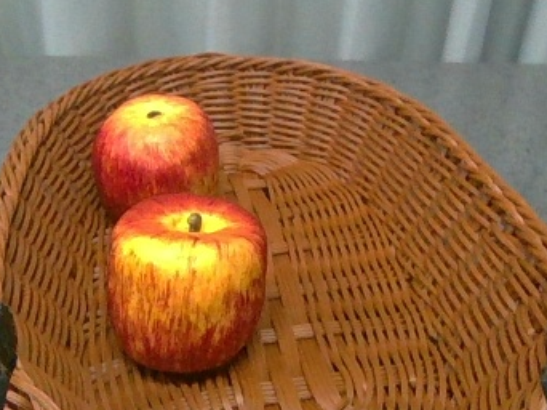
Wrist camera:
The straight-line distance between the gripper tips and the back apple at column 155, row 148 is 23.6 cm.
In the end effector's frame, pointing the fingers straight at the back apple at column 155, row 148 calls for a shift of 3.8 cm to the left and 8.4 cm down.
